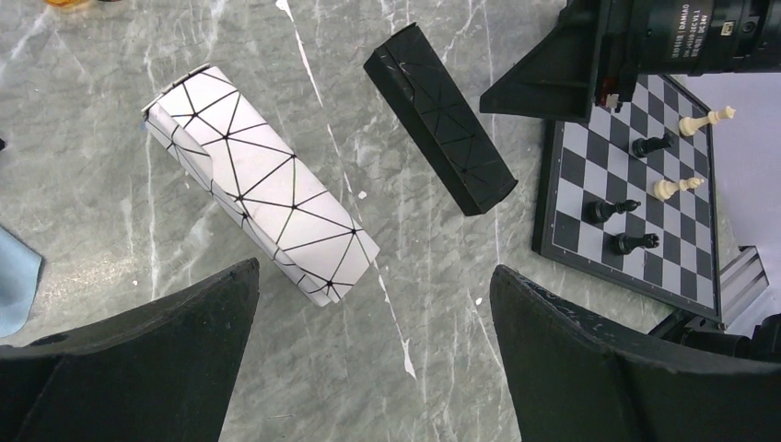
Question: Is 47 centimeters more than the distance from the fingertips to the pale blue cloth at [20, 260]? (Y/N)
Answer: Y

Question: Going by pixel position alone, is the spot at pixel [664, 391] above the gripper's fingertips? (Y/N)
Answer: N

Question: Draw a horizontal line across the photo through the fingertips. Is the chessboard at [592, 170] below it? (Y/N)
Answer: N

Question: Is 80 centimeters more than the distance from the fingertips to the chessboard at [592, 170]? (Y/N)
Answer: Y

